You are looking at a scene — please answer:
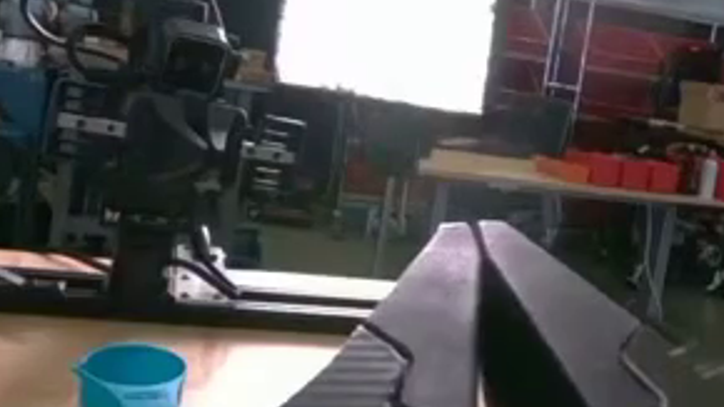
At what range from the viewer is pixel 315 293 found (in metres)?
0.84

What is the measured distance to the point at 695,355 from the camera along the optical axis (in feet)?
11.21

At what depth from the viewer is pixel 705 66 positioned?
9.488 feet

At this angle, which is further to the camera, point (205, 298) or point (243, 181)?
point (205, 298)

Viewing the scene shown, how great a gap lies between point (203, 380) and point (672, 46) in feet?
9.36

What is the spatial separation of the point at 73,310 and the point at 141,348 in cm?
17.8

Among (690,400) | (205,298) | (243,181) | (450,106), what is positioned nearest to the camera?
(690,400)

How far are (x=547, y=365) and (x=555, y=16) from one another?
323.8 cm

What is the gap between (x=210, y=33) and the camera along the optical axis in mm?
592

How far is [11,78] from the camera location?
2176mm

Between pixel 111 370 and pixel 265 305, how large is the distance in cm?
22.2

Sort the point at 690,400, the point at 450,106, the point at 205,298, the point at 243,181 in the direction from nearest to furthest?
1. the point at 690,400
2. the point at 243,181
3. the point at 205,298
4. the point at 450,106

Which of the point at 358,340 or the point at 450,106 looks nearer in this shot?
the point at 358,340

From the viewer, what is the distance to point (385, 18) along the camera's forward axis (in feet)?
5.69

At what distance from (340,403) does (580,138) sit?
2902mm

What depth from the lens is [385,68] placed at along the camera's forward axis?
1.75 metres

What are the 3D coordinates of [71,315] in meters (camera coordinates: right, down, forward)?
(-0.258, 0.098, 0.741)

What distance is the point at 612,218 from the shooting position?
3583 millimetres

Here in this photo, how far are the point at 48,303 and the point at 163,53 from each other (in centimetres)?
27.6

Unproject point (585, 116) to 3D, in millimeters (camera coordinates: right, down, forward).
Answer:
(802, -315, 2856)

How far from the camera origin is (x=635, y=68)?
3069 millimetres

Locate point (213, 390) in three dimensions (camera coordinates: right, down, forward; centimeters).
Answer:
(-11.3, 14.2, 64.4)

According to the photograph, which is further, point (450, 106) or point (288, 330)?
point (450, 106)
